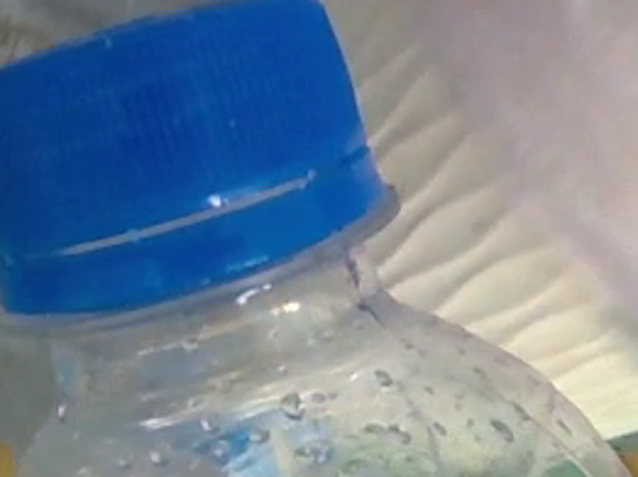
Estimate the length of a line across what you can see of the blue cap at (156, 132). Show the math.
Actual size ≈ 2.0 cm
Endpoints: (121, 24), (209, 289)
Apparent size = √((209 - 121)² + (289 - 24)²) = 279 px
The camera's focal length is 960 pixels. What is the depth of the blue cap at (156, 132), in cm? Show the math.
Distance from the camera = focal length · actual size / apparent size = 960 · 2.0 / 279 = 6.9 cm
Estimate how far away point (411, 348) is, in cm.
7.7
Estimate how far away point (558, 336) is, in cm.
26.4
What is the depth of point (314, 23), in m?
0.08
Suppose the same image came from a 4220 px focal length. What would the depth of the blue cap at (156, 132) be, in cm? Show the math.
Distance from the camera = focal length · actual size / apparent size = 4220 · 2.0 / 279 = 30.3 cm
